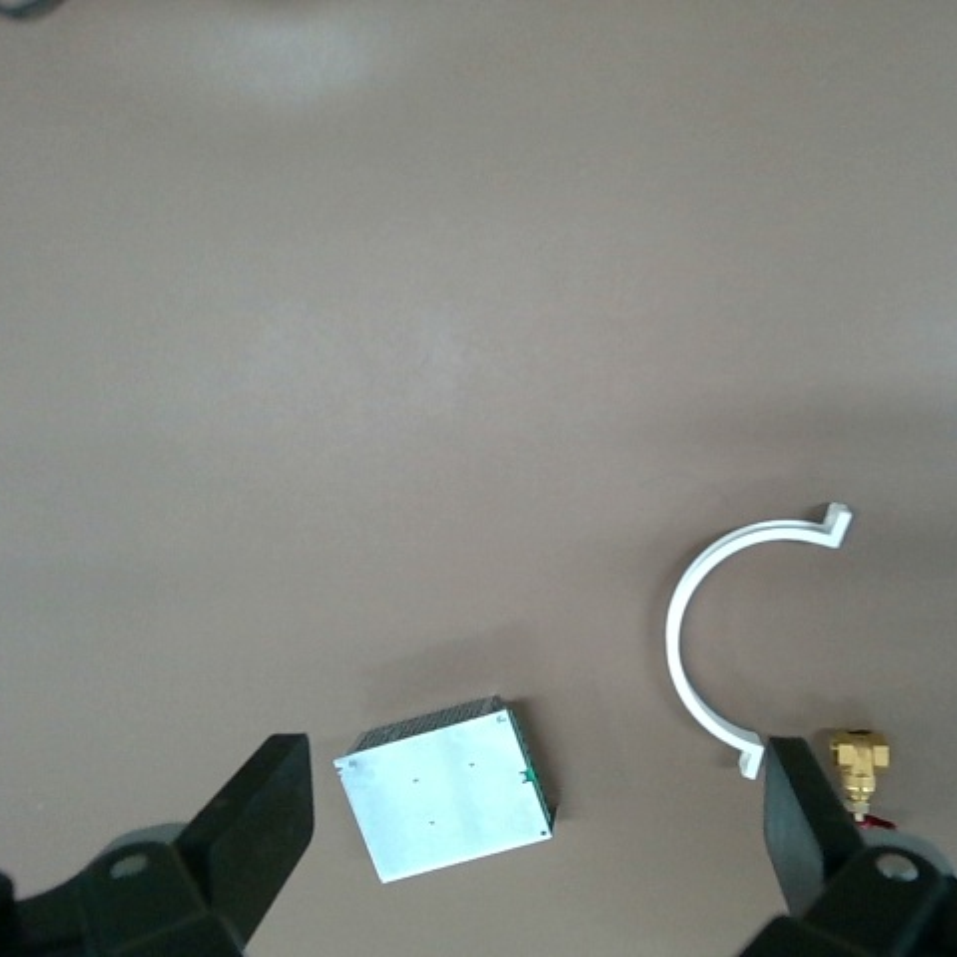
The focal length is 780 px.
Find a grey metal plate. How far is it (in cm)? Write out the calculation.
Location: (449, 788)
Edges: (352, 814), (533, 763)
Size in pixels = √((533 − 352)² + (814 − 763)²) = 188 px
Real size ≈ 13.4 cm
Distance from the camera = focal length × real size ÷ size in pixels = 780 × 13.4 ÷ 188 = 55.6 cm
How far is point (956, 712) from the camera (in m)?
0.544
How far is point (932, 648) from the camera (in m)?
0.540
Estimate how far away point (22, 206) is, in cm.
53.8
